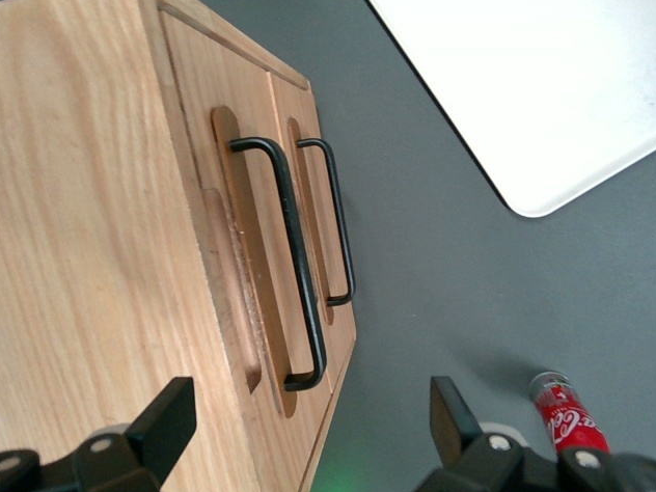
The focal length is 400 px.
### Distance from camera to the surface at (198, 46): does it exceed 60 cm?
no

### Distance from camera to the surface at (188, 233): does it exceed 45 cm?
no

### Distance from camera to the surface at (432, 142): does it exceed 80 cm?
no

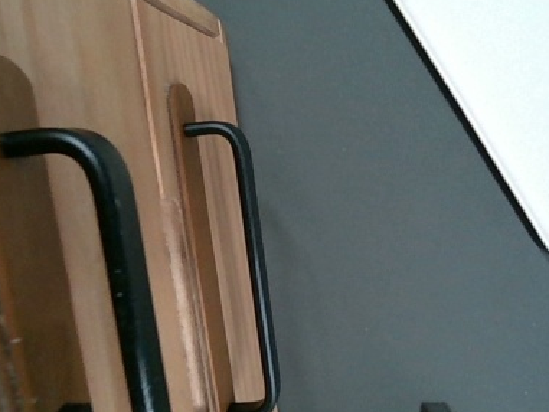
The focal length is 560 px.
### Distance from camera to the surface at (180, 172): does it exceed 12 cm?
yes

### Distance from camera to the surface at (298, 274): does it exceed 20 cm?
yes

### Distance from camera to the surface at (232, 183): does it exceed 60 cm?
no

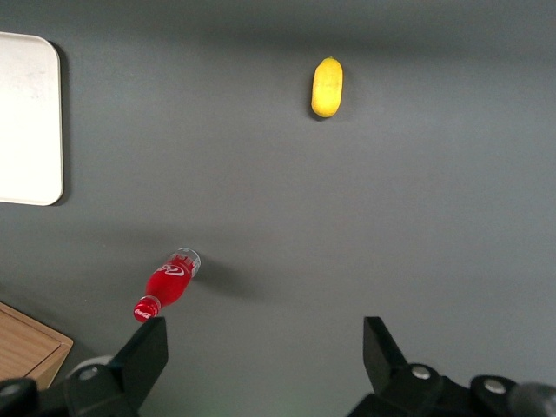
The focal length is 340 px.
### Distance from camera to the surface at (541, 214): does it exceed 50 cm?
yes

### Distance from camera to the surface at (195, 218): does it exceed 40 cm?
yes

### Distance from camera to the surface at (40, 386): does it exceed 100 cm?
no

